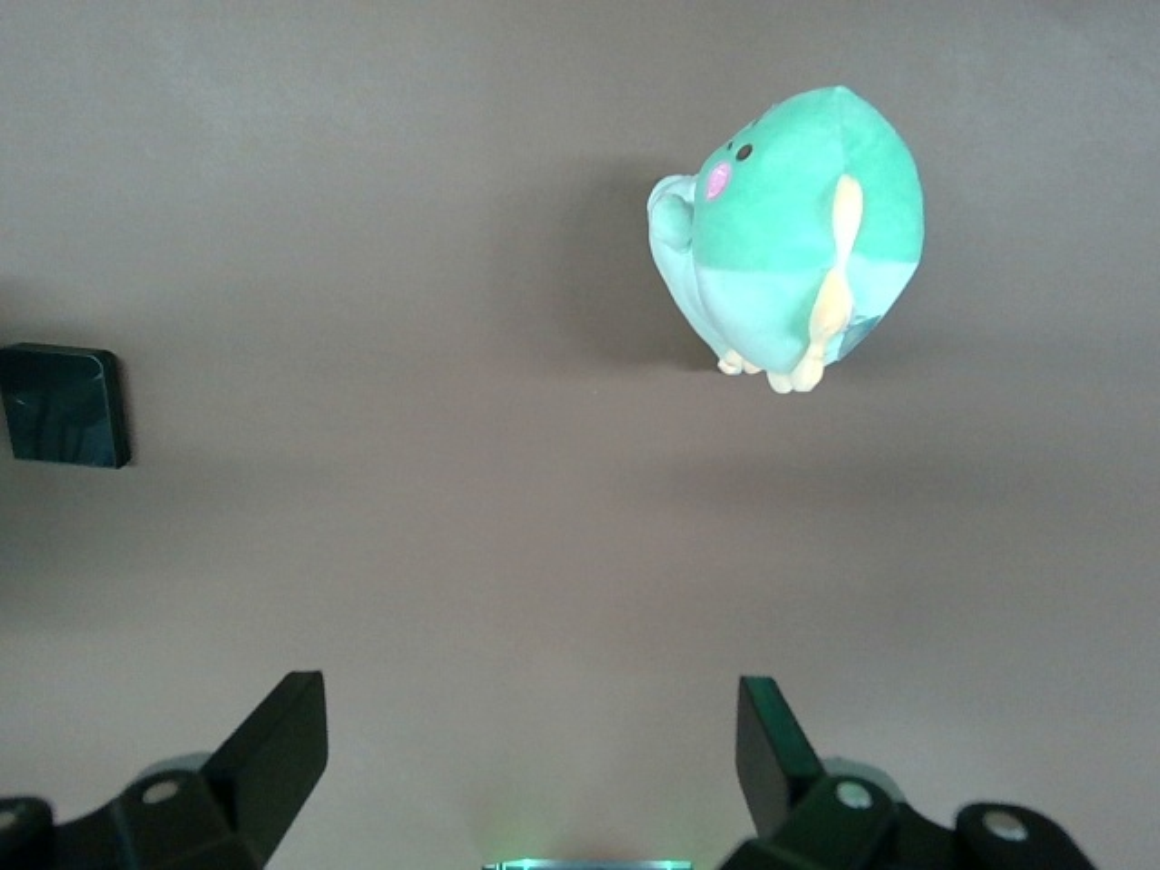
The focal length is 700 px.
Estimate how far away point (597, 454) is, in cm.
51.2
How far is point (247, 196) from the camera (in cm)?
45.1
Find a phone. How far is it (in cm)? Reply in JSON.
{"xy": [64, 406], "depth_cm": 47.9}
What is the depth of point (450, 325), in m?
0.48
